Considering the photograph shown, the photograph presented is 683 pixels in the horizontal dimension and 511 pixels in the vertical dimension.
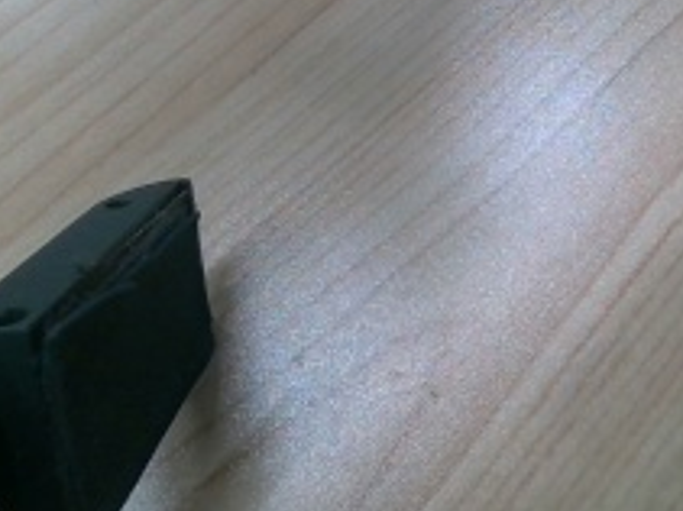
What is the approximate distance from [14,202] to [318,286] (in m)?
0.05

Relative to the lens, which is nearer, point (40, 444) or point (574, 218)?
point (40, 444)

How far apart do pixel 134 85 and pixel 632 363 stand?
0.09m

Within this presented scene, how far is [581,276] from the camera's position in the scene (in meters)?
0.10

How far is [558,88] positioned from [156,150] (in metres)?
0.07

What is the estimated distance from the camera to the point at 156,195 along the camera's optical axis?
0.288ft

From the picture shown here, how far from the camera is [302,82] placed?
0.12 m

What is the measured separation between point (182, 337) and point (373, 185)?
39mm

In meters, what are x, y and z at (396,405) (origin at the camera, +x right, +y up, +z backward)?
(0.008, -0.021, -0.098)

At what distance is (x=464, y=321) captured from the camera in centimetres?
10.1

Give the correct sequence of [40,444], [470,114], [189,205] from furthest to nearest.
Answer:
[470,114] → [189,205] → [40,444]

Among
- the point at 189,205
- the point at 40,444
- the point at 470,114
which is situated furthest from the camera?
the point at 470,114

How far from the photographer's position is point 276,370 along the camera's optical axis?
0.10m

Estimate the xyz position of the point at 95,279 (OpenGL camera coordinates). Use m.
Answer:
(-0.024, -0.002, -0.074)

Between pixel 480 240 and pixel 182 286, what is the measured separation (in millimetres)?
44

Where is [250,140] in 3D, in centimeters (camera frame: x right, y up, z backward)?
(-1.4, 1.9, -11.7)

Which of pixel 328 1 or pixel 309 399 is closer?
pixel 309 399

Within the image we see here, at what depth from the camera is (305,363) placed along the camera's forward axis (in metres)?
0.10

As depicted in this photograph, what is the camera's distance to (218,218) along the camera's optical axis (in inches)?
4.43

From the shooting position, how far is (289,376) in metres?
0.10

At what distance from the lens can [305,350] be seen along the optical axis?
0.10m

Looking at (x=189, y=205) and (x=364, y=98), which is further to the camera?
(x=364, y=98)
